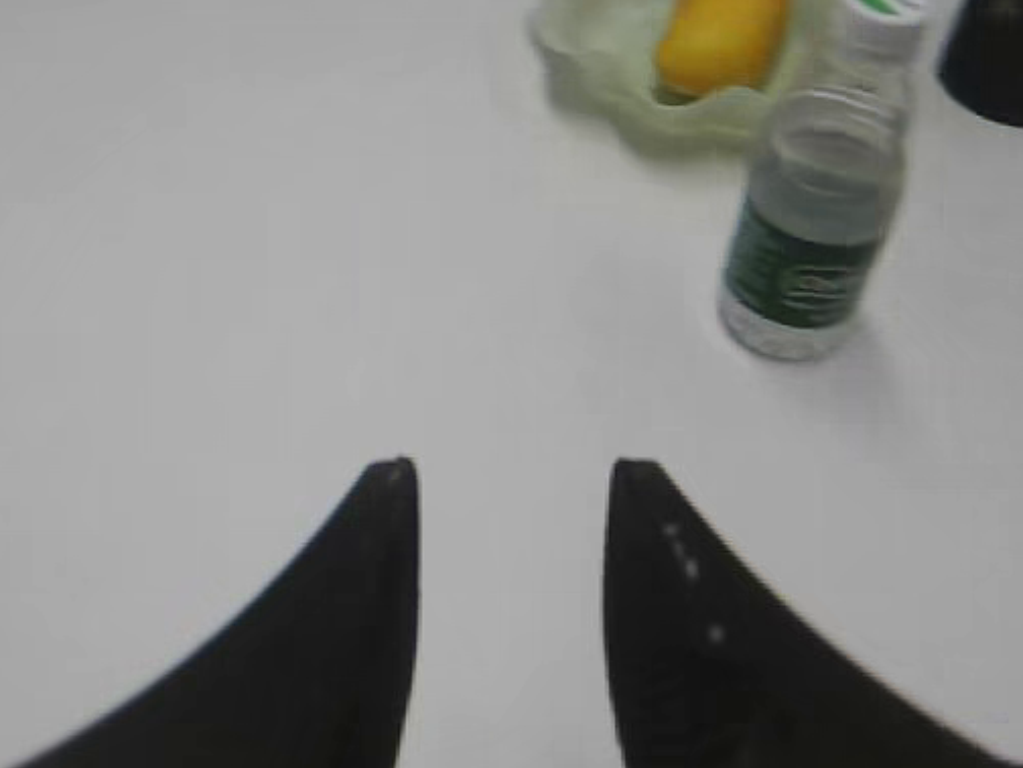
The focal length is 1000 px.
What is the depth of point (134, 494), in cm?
39.0
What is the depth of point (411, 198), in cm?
51.1
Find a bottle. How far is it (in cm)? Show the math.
Location: (825, 183)
Edges: (759, 148), (899, 184)
Span in pixels = sqrt((899 - 759)**2 + (184 - 148)**2) = 145 px
Actual span ~ 5.3 cm
Distance = focal length * actual span / span in pixels = 1000 * 5.3 / 145 = 36.6 cm
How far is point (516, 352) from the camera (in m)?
0.446
